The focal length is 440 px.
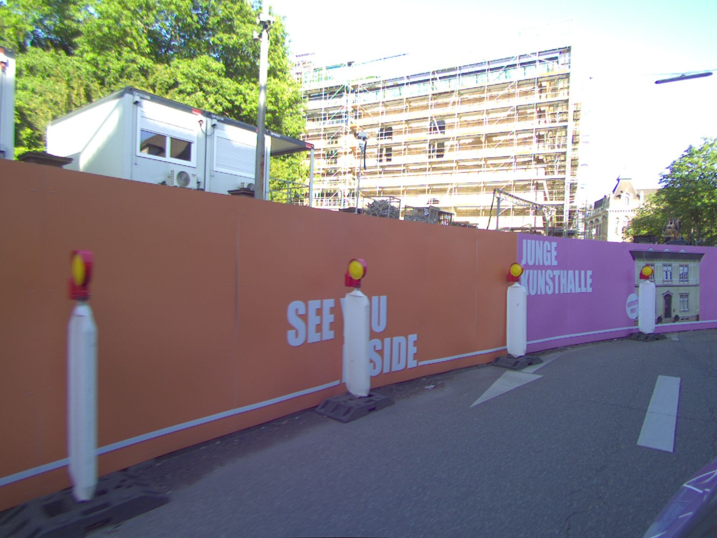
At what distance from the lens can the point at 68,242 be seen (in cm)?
273

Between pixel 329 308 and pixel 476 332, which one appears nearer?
pixel 329 308

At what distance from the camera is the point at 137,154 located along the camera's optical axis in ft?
39.2

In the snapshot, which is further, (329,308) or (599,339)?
(599,339)

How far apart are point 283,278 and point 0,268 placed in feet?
7.19

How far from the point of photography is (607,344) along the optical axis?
28.3 feet

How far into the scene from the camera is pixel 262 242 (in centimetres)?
399

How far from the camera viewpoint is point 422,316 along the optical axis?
584 centimetres

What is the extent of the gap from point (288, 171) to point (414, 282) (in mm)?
29533

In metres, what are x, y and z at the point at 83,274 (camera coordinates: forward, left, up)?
(2.84, 1.80, -0.03)

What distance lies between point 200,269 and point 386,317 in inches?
98.8

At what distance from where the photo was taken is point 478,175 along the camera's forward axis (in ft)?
133

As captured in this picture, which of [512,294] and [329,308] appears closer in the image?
[329,308]

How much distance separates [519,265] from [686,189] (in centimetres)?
3995

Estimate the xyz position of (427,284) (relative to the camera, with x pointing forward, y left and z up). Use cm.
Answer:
(590, -90, -19)

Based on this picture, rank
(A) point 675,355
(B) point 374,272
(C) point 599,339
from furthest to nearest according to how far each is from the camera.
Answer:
(C) point 599,339 > (A) point 675,355 > (B) point 374,272

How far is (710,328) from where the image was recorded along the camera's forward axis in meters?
11.0

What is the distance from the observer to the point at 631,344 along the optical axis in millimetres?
8785

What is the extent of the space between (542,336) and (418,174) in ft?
121

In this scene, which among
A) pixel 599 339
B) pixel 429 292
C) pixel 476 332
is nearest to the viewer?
pixel 429 292

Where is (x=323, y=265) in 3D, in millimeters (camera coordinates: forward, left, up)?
(4614, 369, 34)

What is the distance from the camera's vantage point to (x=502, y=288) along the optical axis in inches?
277

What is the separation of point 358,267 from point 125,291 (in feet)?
7.17
